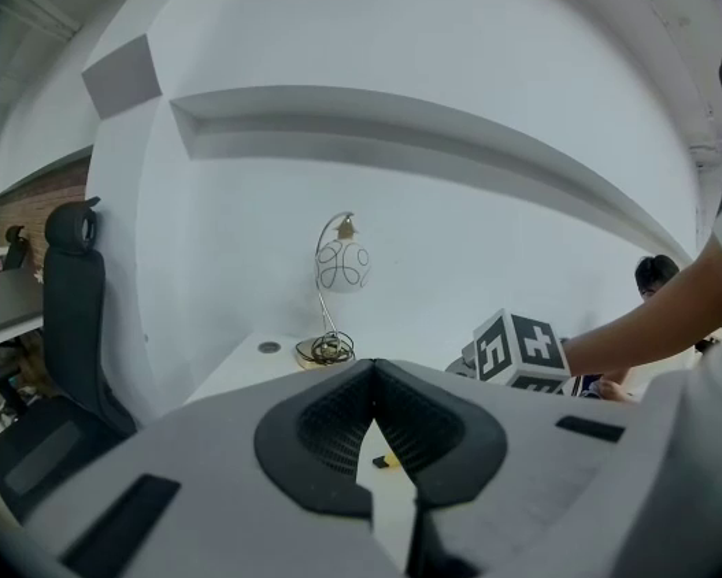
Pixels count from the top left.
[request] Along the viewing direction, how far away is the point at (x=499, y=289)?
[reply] 67.1cm
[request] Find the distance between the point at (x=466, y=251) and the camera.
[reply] 63.0cm
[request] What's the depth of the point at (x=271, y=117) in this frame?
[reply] 49.6cm
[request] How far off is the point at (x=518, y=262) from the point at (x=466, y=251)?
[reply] 23.6cm
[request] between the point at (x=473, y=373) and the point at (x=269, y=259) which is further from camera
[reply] the point at (x=269, y=259)
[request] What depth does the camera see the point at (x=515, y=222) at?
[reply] 60.5cm
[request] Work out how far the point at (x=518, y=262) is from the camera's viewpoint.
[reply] 64.5cm
